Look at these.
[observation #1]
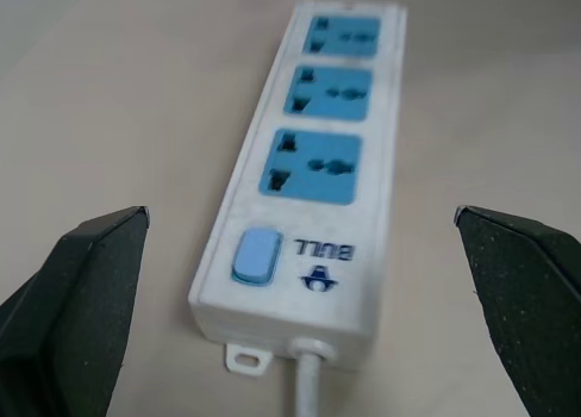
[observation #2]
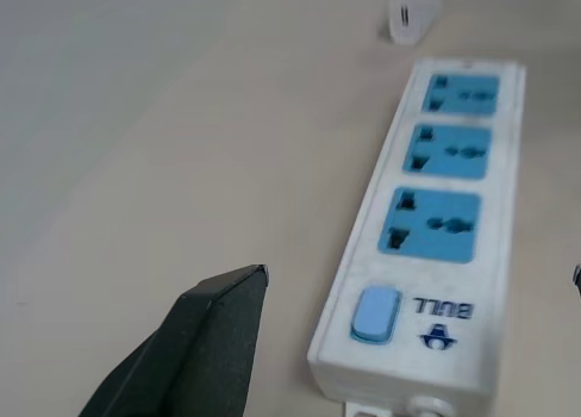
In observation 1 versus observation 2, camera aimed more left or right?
right

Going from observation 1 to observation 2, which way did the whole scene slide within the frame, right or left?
right

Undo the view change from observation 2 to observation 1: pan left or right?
left

